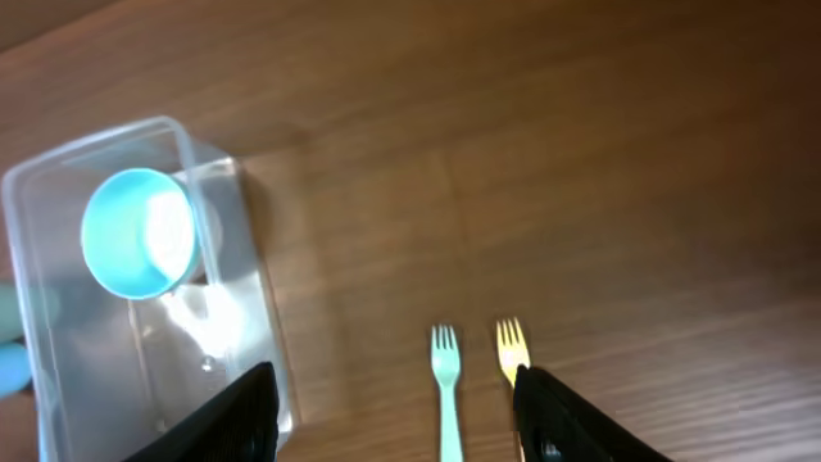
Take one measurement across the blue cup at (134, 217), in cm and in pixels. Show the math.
Physical span: about 12.0 cm
Edges: (126, 169), (149, 298)
Apparent span = sqrt((149 - 126)^2 + (298 - 169)^2) = 131 px
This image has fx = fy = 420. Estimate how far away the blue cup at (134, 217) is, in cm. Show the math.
Distance from the camera = focal length * physical span / apparent span = 420 * 12.0 / 131 = 38.5 cm
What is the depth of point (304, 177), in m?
0.425
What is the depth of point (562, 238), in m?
0.379
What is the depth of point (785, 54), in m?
0.355
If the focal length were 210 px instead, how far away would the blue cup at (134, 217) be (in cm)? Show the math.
Distance from the camera = focal length * physical span / apparent span = 210 * 12.0 / 131 = 19.2 cm
